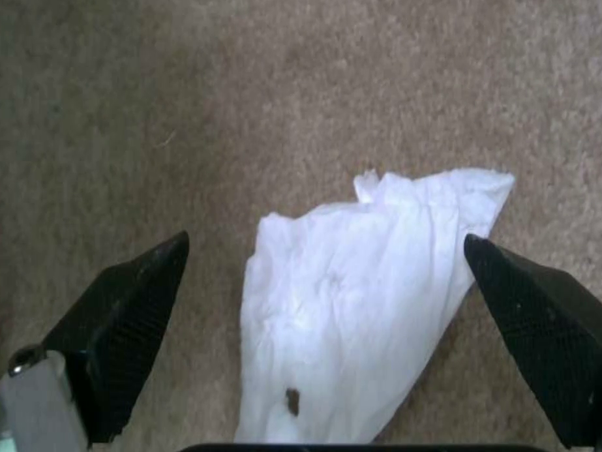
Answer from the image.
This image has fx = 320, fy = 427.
How far is the floor at (179, 111) from me, looking through this camera? Not visible? Then just say "skip". It's about 0.159 meters away.
